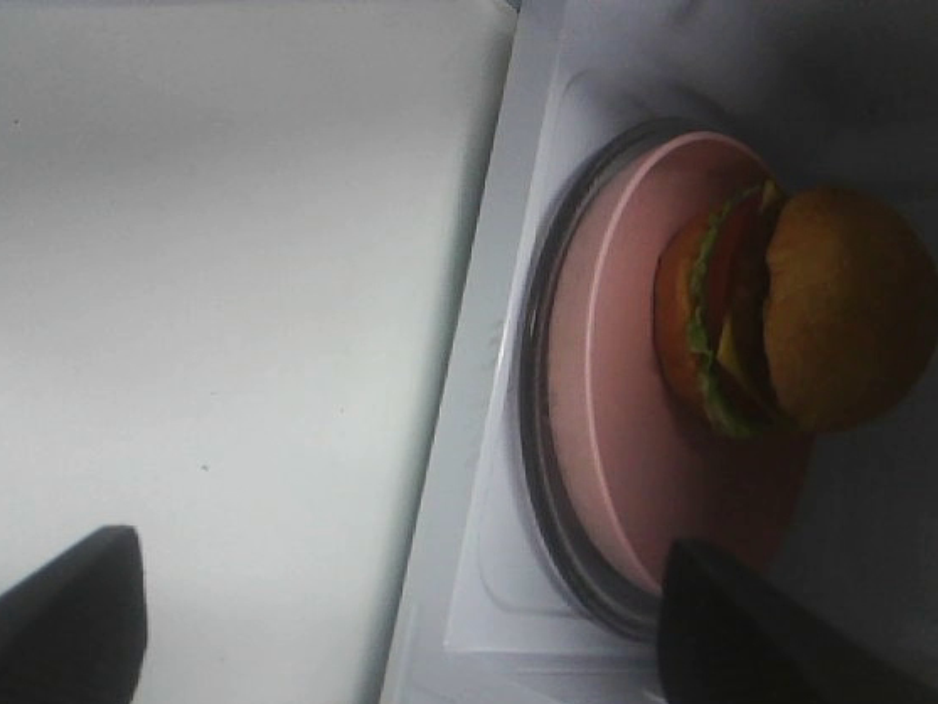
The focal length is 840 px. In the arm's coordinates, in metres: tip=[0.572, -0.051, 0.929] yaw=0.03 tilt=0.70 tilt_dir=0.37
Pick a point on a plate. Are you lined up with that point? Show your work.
Plate: at (615, 421)
Where the gripper would land if it went straight down: (32, 402)
Gap right in the image ≈ 0.229 m
Gap up in the image ≈ -0.027 m
Image right, in the arm's axes = (cos(yaw), sin(yaw)) = (cos(0.03), sin(0.03)) = (1.000, 0.030)
Image up, in the arm's axes = (-sin(yaw), cos(yaw)) = (-0.030, 1.000)
Move = gap right × image right + gap up × image up = 0.229 × (1.000, 0.030) + (-0.027) × (-0.030, 1.000) = (0.230, -0.020) m
Goal = tip + move = (0.572, -0.051) + (0.230, -0.020) = (0.802, -0.071) m
Distance to move = √(0.230² + (-0.020)²) = 0.231 m
Lined up (within 0.02 m)? 0.231 ≥ 0.02, so no
